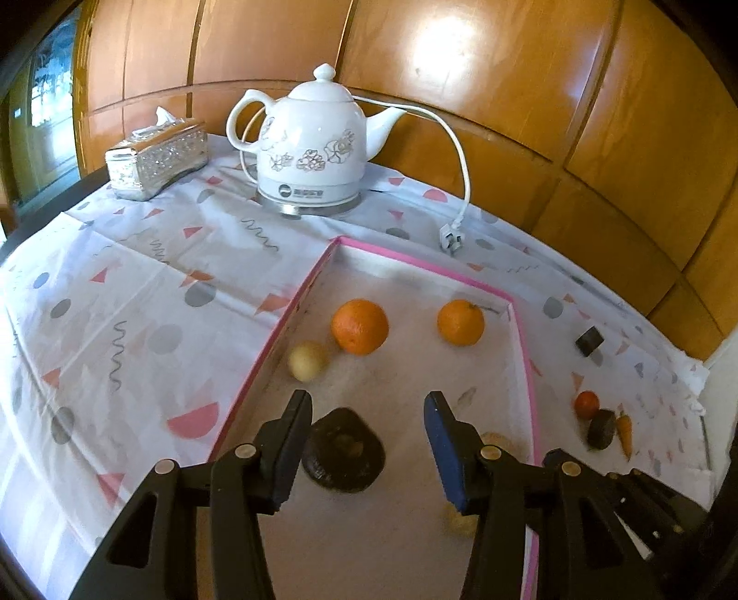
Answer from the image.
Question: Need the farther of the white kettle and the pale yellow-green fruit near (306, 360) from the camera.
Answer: the white kettle

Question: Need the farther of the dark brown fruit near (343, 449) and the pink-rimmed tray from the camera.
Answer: the pink-rimmed tray

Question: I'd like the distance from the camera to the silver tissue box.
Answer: 288 mm

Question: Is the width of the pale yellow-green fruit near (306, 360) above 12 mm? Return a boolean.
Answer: true

